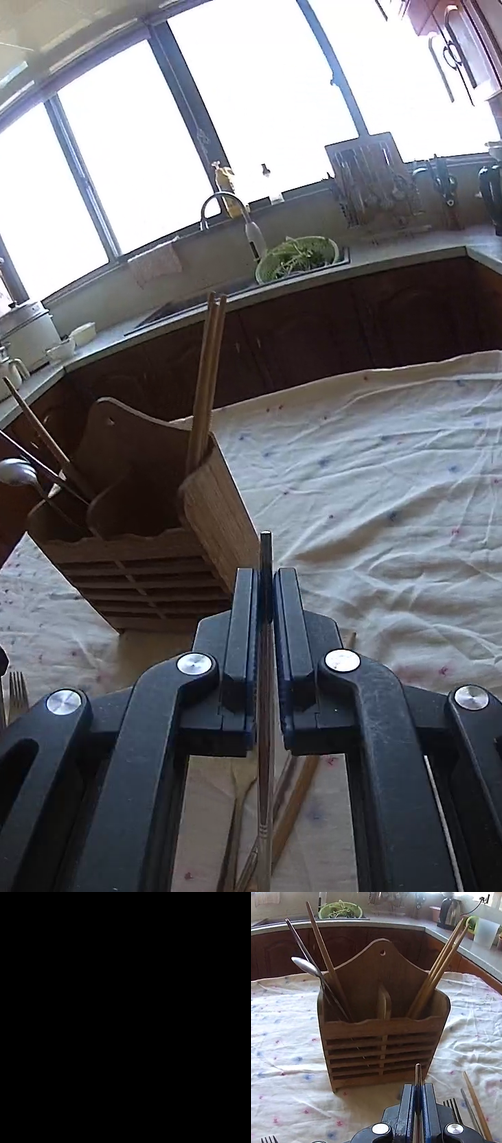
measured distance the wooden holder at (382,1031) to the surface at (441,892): 197cm
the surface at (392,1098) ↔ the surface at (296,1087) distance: 14cm
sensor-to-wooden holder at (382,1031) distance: 22cm
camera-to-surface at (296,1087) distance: 27cm
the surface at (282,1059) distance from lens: 31cm
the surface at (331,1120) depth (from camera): 23cm
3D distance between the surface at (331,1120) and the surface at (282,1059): 14cm
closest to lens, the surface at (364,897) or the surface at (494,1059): the surface at (494,1059)
